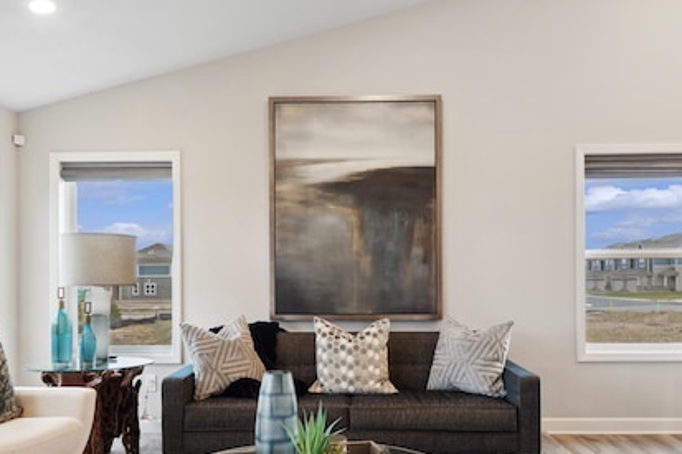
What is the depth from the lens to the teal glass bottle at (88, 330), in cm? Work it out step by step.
Edge pixels: (87, 301), (87, 368)
Physical size across the view ≈ 39.0 cm
Size in the image = 368 − 301 = 67 px
Focal length ≈ 570 px
Depth = focal length × physical size ÷ size in the image = 570 × 39.0 ÷ 67 = 331.8 cm
